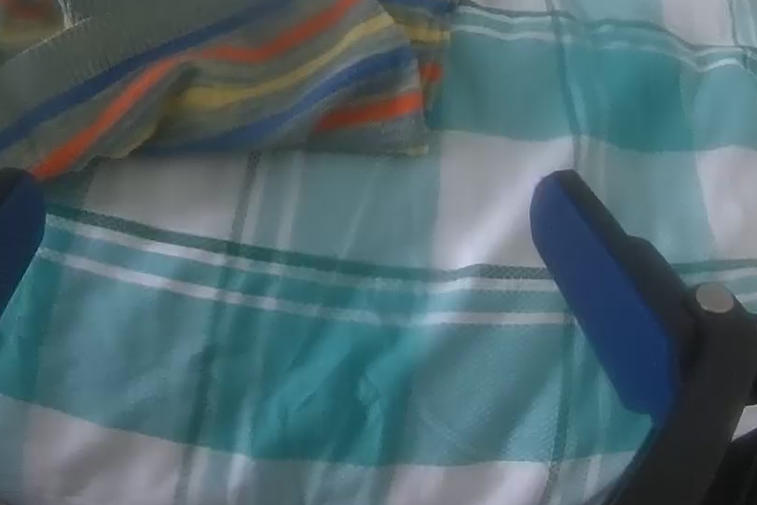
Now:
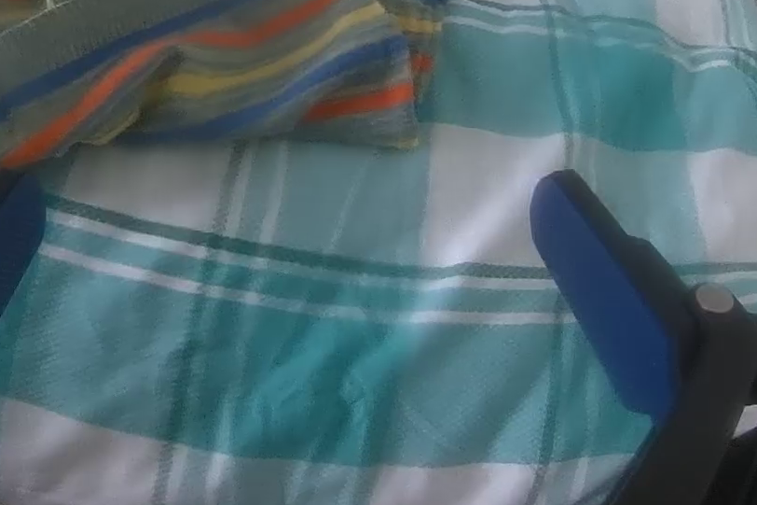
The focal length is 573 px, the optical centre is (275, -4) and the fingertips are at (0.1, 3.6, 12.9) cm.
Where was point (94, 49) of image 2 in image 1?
[112, 66]
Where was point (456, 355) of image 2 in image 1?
[467, 356]
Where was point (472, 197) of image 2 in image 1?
[481, 201]
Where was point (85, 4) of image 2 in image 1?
[101, 22]
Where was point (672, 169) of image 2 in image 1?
[680, 169]
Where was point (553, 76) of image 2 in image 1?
[560, 80]
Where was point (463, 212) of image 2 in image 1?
[473, 216]
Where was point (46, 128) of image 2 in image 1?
[66, 143]
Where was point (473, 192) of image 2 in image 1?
[482, 196]
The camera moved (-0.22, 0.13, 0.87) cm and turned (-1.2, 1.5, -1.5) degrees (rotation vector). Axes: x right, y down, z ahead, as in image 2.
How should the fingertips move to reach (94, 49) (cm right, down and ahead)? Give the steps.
In image 1: (112, 66)
Lens distortion: small
Corrected for the turn = (112, 66) rotated by (1.2, -1.5, 1.5) degrees = (94, 50)
Shift in y = 50 - 49 = 1 px, too small to triangulate
Estimated depth ≈ 25.3 cm
Right of the camera ≈ -8.3 cm
Down from the camera ≈ 2.4 cm
From the fingertips = (right, down, depth) - fingertips = (-8.3, 2.4, 25.3) - (0.1, 3.6, 12.9) = (-8.4, -1.2, 12.4) cm
Between the fingers? no
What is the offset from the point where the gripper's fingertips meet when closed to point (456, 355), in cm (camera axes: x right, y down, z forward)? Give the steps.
In image 1: (467, 356)
Lens distortion: too large to triangulate
Estimated depth ≈ 20.5 cm
Right of the camera ≈ 7.9 cm
Down from the camera ≈ 15.6 cm
From the fingertips = (right, down, depth) - fingertips = (7.9, 15.6, 20.5) - (0.1, 3.6, 12.9) = (7.8, 12.0, 7.6) cm
Between the fingers? no
